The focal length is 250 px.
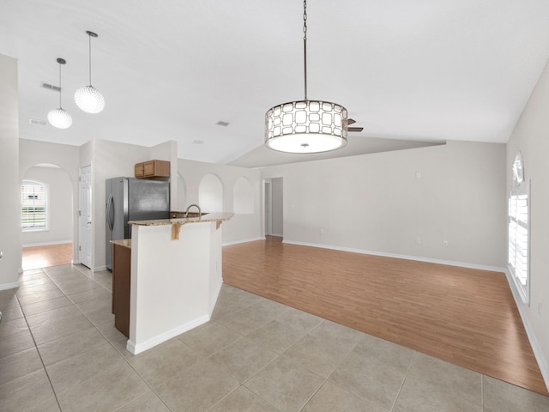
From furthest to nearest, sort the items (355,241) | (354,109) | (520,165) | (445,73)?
(355,241)
(354,109)
(520,165)
(445,73)

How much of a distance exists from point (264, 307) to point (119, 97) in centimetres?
411

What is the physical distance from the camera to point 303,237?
739cm

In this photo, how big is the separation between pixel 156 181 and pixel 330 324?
382cm

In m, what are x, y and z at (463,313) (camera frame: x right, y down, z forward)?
(2.20, 1.25, 2.93)

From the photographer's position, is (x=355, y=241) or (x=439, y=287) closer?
(x=439, y=287)

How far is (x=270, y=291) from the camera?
3576 mm

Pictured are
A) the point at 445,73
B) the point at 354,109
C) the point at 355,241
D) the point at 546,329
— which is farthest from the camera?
the point at 355,241

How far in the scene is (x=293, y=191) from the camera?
757 centimetres

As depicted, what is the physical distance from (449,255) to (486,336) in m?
3.07

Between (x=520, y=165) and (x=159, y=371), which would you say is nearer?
(x=159, y=371)

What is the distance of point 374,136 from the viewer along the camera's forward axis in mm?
6105

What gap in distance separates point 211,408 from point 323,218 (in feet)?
18.7

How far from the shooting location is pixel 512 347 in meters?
2.26

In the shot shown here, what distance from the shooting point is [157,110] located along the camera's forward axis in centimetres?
486

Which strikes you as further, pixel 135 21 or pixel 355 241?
pixel 355 241

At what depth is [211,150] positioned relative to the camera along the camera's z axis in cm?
757

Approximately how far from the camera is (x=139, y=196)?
14.4 feet

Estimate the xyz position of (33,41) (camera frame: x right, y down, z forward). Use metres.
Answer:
(-2.70, -1.85, 2.83)

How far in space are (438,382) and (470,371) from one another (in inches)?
13.8

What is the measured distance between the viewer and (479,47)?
183 cm

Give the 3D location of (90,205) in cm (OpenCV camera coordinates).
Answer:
(-341, -1, 467)

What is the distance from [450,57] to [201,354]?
3.18m
